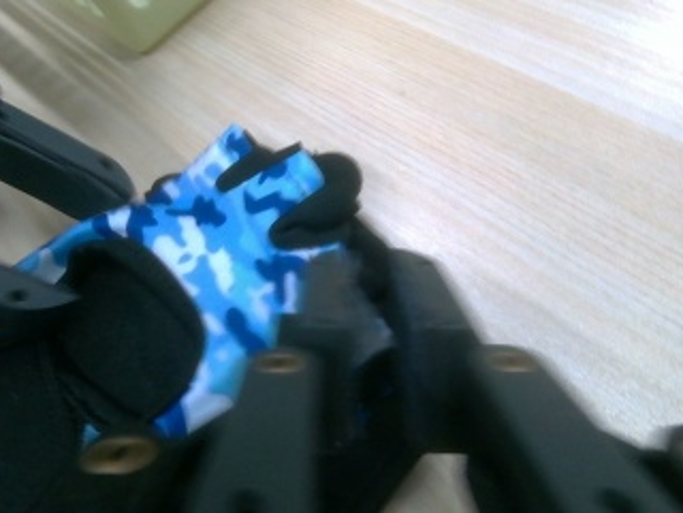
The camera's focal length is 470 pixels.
(1) If I'm looking through this camera, how far away is the spot at pixel column 48, row 351?
Solution: 100 mm
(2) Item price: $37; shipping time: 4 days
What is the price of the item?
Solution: $37
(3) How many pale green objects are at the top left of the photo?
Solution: There is one pale green object.
(4) what's the gap in depth from the spot at pixel column 368, row 434 to the spot at pixel column 677, row 317
Solution: 26 mm
(5) Can you estimate how far the spot at pixel column 368, row 434 is from the glove at column 201, row 234?
Solution: 64 mm
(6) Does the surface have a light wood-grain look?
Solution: Yes, it does.
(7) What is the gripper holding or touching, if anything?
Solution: A patterned fabric glove, it seems
(8) Between the glove at column 201, row 234 and the spot at pixel column 521, row 150, which is at greater depth?
Solution: The spot at pixel column 521, row 150
